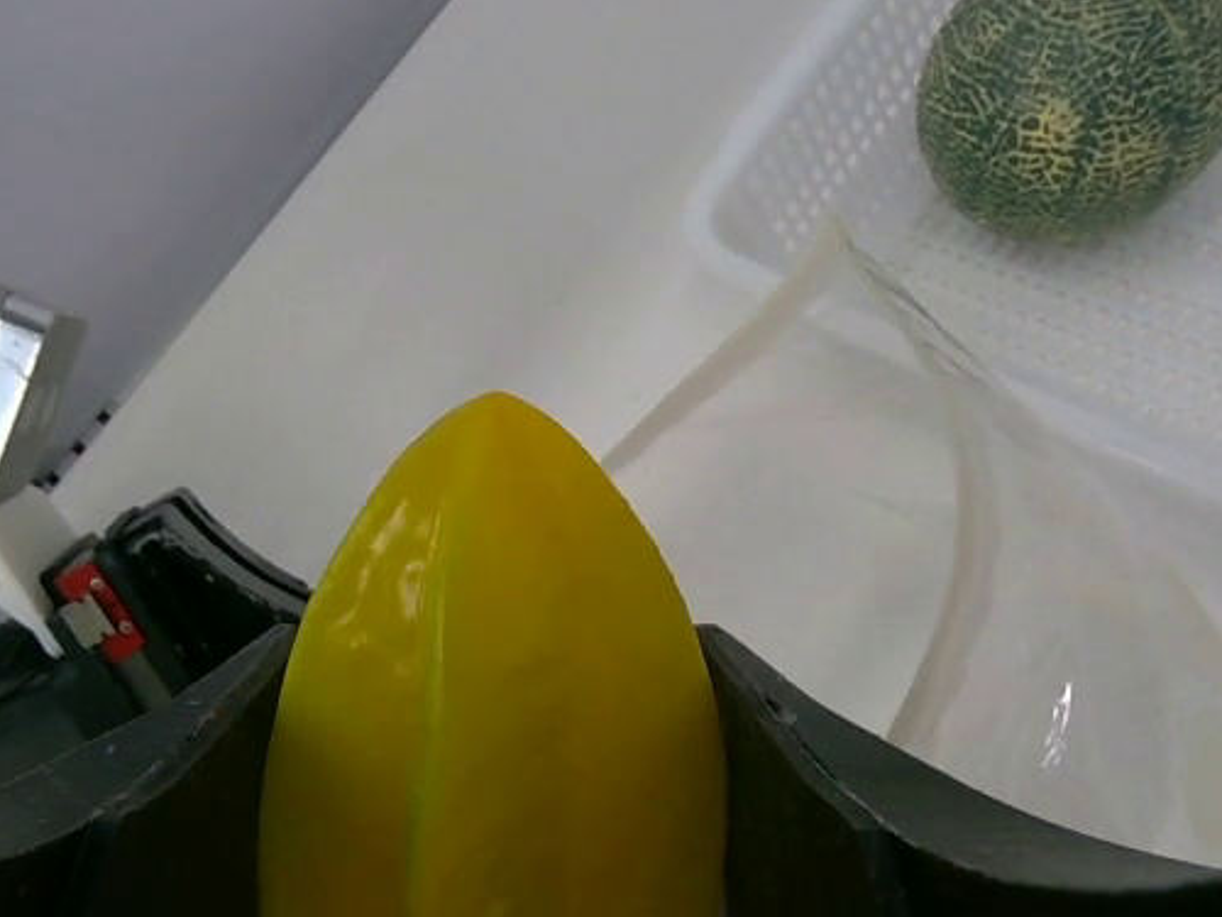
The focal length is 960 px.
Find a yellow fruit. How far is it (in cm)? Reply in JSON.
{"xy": [492, 788], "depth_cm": 10.5}
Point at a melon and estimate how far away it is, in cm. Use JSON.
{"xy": [1086, 79], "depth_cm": 34.8}
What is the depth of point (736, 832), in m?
0.118
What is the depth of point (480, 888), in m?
0.103
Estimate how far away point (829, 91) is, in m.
0.425
